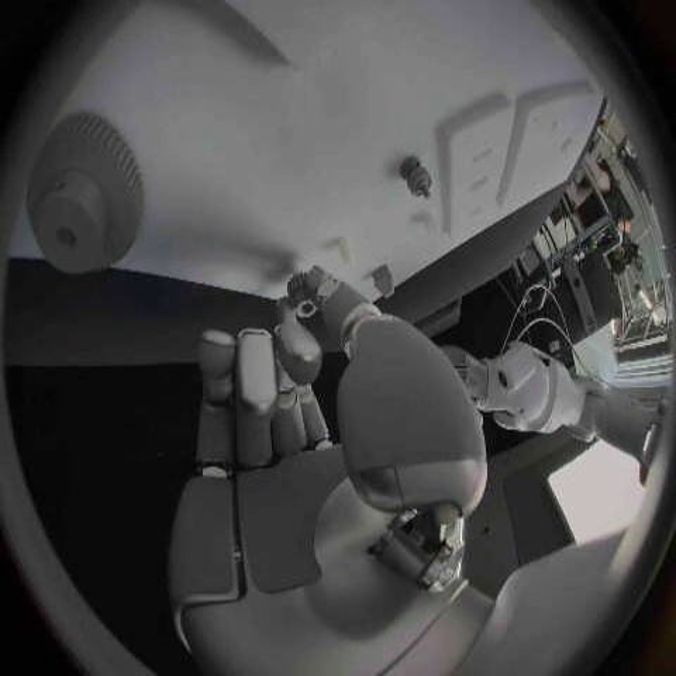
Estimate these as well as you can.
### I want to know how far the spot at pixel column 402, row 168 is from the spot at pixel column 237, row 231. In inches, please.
4.0 in

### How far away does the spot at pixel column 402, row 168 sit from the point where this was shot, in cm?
9.2 cm

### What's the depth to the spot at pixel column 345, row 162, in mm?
82 mm

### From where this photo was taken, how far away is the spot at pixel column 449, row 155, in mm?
80 mm

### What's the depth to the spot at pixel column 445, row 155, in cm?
8.3 cm

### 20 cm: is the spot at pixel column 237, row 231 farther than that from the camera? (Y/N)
N

